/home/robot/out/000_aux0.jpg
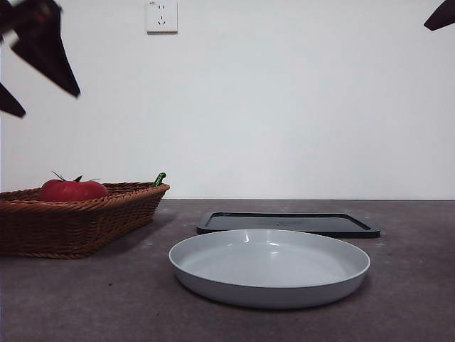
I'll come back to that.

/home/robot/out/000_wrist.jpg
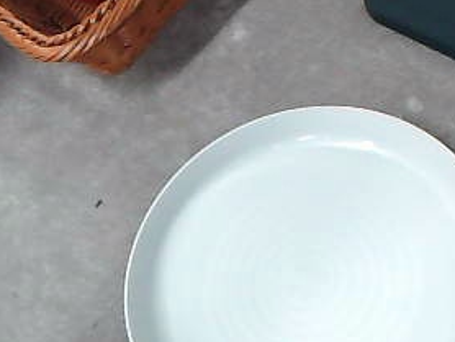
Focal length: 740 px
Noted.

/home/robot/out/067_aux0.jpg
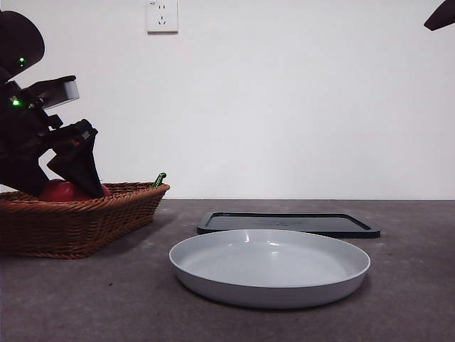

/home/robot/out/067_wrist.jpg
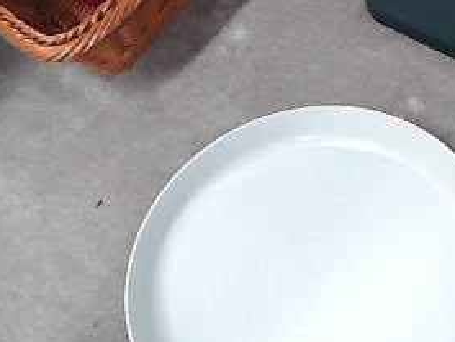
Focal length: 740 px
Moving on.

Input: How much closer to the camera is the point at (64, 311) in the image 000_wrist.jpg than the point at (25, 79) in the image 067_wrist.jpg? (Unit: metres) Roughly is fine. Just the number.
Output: 0.10
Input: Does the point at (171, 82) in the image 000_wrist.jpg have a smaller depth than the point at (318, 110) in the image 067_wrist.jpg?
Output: No
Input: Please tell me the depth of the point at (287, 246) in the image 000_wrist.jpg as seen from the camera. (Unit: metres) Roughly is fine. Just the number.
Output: 0.38
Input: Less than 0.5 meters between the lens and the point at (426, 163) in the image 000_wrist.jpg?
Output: Yes
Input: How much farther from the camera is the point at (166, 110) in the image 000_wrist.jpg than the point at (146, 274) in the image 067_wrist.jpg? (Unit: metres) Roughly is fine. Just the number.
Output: 0.07
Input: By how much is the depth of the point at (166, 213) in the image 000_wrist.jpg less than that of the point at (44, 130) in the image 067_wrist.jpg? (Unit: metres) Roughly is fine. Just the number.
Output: 0.08
